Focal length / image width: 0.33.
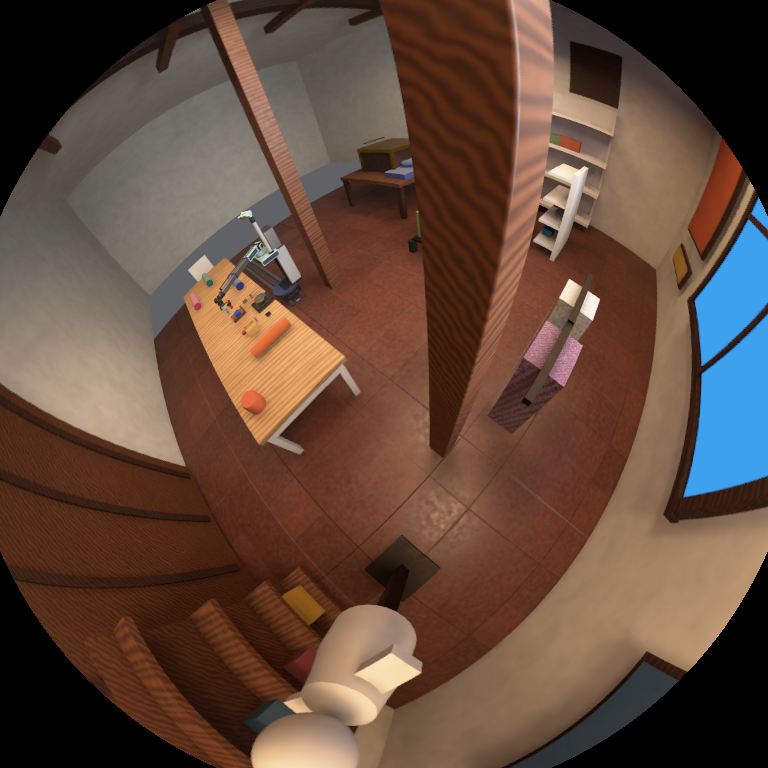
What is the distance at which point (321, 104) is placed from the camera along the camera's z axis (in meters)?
4.828

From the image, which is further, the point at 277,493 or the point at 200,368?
the point at 200,368

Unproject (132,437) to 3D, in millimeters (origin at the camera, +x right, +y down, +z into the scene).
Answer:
(-3210, 683, 2023)

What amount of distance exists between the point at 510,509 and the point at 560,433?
0.957 metres

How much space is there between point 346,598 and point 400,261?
175.19 inches

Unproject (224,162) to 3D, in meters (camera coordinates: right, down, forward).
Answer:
(-5.332, -7.404, 4.863)

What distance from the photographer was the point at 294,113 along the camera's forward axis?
493.9 centimetres

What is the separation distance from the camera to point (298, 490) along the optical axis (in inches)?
94.90

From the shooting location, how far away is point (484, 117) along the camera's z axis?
0.546 feet

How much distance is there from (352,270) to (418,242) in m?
1.130

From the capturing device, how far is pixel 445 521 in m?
2.060

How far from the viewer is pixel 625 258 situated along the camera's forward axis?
3.044 m

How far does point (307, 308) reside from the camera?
3511 mm

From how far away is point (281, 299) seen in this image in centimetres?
373.8

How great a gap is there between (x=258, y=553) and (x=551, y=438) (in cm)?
341.5

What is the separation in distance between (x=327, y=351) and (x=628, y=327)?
4239 mm

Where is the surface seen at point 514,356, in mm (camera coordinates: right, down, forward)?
(1503, -317, 2633)

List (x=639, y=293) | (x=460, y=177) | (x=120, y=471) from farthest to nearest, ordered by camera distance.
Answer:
1. (x=639, y=293)
2. (x=120, y=471)
3. (x=460, y=177)

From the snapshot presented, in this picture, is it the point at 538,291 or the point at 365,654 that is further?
the point at 538,291

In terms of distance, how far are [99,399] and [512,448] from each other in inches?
194.55

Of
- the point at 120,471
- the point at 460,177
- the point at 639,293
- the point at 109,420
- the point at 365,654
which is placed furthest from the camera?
the point at 639,293

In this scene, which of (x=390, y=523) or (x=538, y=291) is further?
(x=538, y=291)

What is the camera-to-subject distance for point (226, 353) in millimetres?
2407
